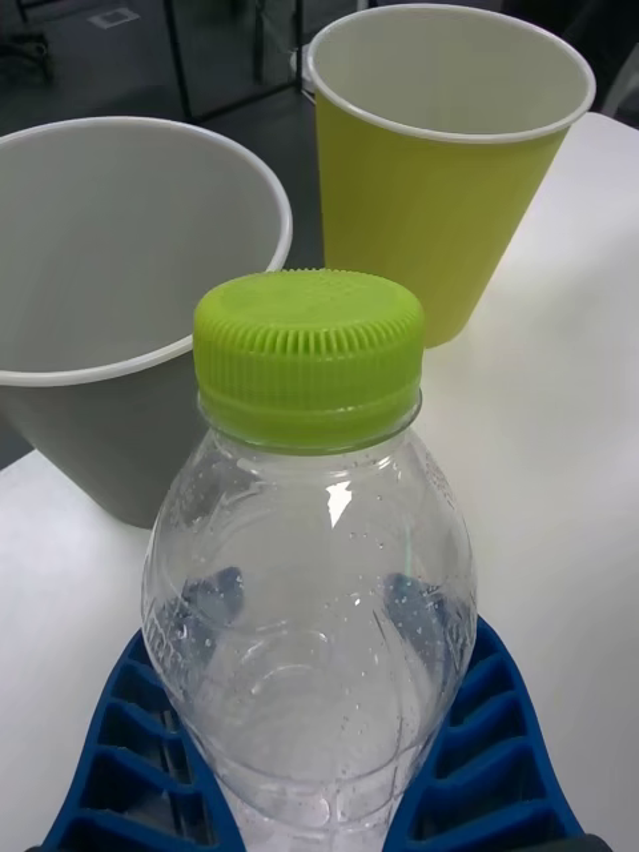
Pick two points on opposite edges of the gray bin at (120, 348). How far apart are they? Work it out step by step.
Actual size ≈ 28.2 cm
Edge pixels: (146, 119), (146, 526)
Size in pixels = 526 − 119 = 407 px
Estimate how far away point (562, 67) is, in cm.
39.6
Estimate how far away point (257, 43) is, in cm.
236.7
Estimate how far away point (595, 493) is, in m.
0.45
